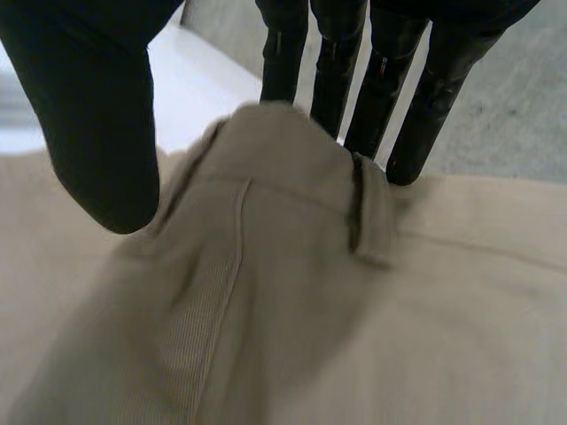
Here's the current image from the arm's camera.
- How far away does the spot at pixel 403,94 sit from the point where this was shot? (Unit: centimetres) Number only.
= 55.6
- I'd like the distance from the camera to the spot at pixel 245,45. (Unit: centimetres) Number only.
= 73.0
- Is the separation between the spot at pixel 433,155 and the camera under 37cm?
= no
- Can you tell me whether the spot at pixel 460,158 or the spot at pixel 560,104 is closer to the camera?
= spot at pixel 560,104
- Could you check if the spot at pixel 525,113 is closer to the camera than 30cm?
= no
